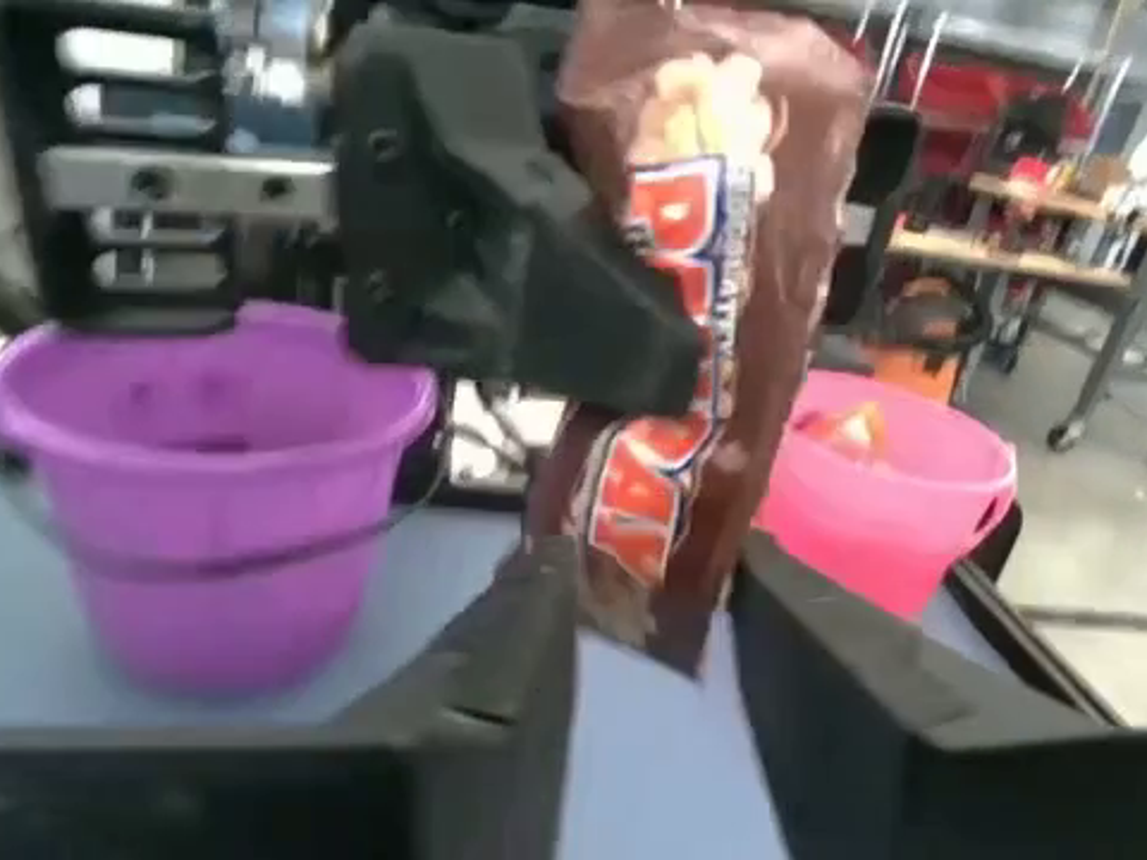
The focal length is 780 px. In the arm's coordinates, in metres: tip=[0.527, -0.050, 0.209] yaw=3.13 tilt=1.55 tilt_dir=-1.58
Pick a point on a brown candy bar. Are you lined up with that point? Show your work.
Brown candy bar: at (713, 91)
Going straight down, the gripper lands at: (657, 564)
Error right in the image: about -0.003 m
Error up in the image: about 0.013 m
Image right, in the arm's axes = (cos(yaw), sin(yaw)) = (cos(3.13), sin(3.13)) = (-1.000, 0.012)
Image up, in the arm's axes = (-sin(yaw), cos(yaw)) = (-0.012, -1.000)
Move = error right * image right + error up * image up = -0.003 * (-1.000, 0.012) + 0.013 * (-0.012, -1.000) = (0.003, -0.013) m
New position = tip + move = (0.527, -0.050) + (0.003, -0.013) = (0.530, -0.063) m
Distance to move = sqrt(0.003^2 + (-0.013)^2) = 0.013 m
Lined up (within 0.02 m)? 0.013 < 0.02, so yes
